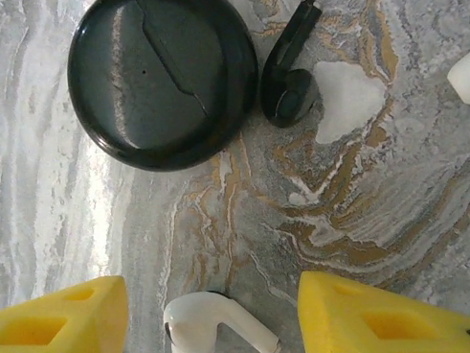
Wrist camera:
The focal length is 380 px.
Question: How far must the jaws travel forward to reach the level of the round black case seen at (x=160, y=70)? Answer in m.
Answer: ~0.017 m

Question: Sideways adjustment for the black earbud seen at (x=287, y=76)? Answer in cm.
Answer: right 1.8 cm

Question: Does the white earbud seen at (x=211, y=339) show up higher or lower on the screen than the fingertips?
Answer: lower

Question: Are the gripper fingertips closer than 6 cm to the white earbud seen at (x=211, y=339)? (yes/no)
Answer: yes

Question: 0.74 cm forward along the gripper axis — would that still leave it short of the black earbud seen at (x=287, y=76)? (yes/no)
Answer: yes

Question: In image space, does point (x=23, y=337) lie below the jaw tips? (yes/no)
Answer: yes

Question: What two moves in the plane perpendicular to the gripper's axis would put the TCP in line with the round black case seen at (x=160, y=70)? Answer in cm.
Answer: left 1.2 cm, then up 5.1 cm

